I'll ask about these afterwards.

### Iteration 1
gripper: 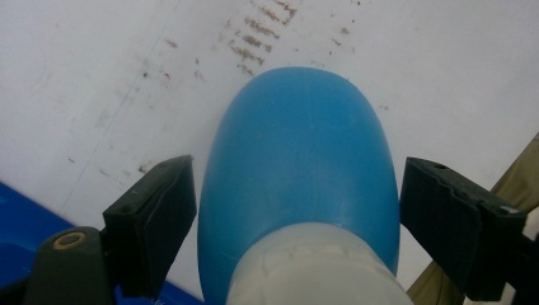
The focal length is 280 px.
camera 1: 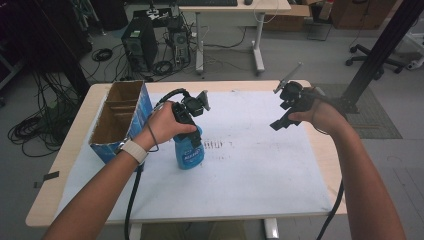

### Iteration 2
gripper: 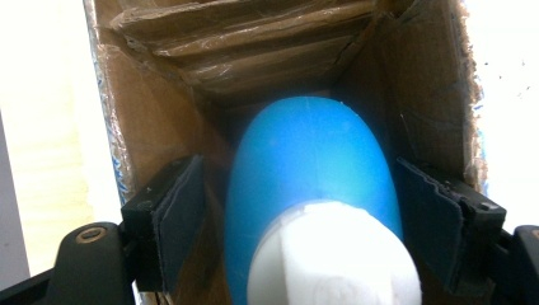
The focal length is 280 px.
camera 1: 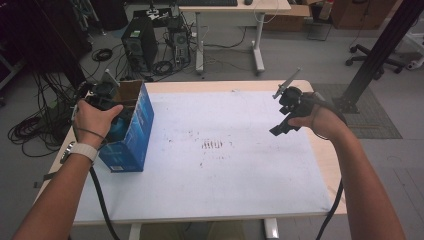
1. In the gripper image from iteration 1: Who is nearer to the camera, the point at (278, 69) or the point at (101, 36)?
point at (278, 69)
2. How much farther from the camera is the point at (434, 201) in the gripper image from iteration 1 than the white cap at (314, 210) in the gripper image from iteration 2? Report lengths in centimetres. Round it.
3
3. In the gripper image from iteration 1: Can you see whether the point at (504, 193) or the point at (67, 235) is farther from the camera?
point at (504, 193)
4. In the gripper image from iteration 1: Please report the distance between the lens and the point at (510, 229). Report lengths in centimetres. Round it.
6
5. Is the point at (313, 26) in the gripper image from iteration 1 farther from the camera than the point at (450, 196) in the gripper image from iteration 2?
Yes
